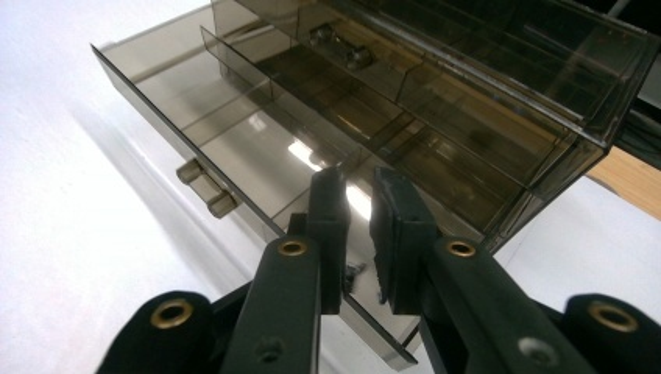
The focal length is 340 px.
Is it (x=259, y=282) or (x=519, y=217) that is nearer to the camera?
(x=259, y=282)

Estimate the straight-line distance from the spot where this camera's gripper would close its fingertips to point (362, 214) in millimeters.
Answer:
98

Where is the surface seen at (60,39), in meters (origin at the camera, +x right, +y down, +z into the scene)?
(-0.223, -0.121, 0.277)

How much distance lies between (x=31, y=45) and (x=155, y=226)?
0.210 m

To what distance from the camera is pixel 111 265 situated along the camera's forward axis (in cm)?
17.2

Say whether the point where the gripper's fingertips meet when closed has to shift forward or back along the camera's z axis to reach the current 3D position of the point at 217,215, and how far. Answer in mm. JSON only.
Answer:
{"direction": "forward", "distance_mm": 40}

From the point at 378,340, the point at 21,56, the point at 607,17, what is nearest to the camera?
the point at 378,340

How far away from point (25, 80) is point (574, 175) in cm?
34.1

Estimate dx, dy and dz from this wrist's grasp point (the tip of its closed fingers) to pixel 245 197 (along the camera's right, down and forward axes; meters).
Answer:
(-0.043, -0.002, 0.026)

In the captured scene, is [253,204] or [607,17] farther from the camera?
[607,17]

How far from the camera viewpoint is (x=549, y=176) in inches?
5.16

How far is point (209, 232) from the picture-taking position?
7.50 inches

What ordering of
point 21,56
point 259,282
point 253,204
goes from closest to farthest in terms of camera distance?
point 259,282, point 253,204, point 21,56

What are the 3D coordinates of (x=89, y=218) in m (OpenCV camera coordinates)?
(-0.133, 0.018, 0.186)

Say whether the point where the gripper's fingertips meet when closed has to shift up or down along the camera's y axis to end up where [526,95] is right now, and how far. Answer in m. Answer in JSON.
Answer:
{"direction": "up", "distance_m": 0.040}

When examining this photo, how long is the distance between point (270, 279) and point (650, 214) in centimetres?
34.0

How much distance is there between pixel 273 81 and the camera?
0.674 feet

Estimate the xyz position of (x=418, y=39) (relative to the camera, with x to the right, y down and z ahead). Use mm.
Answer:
(37, -62, 142)

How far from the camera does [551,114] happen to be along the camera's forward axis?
0.120 meters

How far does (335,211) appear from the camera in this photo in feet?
0.273

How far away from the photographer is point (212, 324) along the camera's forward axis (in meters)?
0.060

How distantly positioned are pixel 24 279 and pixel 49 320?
27 millimetres

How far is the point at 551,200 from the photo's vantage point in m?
0.135

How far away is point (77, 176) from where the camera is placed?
20.2 cm

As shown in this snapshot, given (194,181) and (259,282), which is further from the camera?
(194,181)

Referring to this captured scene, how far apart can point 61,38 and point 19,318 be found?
0.780 feet

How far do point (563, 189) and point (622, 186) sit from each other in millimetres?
225
